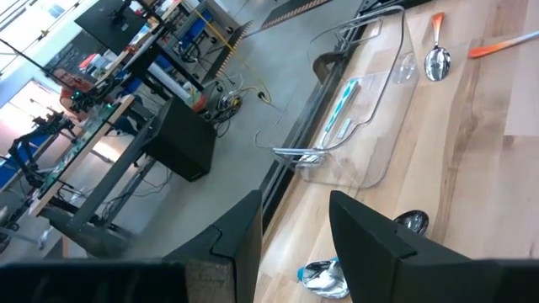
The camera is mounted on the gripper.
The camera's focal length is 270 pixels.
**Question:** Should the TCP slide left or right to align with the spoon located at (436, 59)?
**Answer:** right

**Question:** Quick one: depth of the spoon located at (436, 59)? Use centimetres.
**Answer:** 40.6 cm

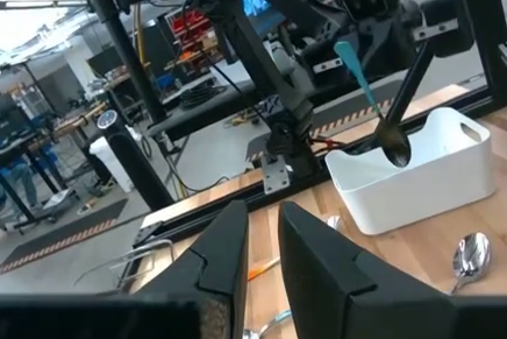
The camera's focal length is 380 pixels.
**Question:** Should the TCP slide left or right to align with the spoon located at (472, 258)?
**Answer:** right

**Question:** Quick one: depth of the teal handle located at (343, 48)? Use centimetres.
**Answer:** 40.1 cm

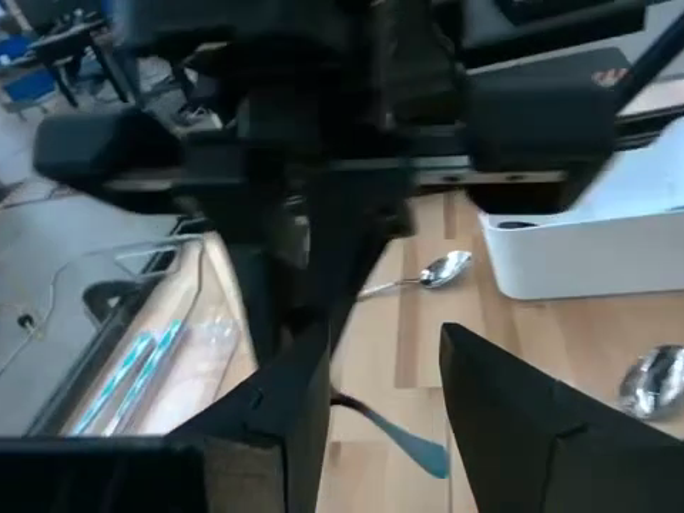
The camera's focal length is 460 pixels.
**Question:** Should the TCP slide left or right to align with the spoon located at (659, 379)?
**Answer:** right

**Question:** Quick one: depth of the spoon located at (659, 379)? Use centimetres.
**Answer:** 28.9 cm

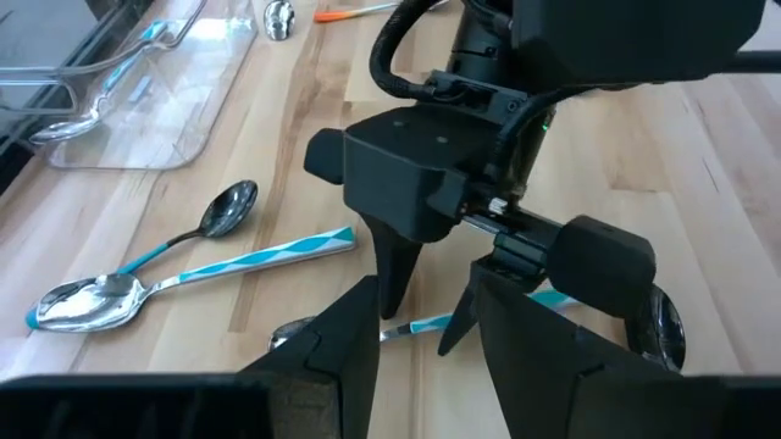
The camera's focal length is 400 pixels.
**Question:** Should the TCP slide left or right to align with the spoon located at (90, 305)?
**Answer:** left

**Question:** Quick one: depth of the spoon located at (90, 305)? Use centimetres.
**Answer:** 24.7 cm

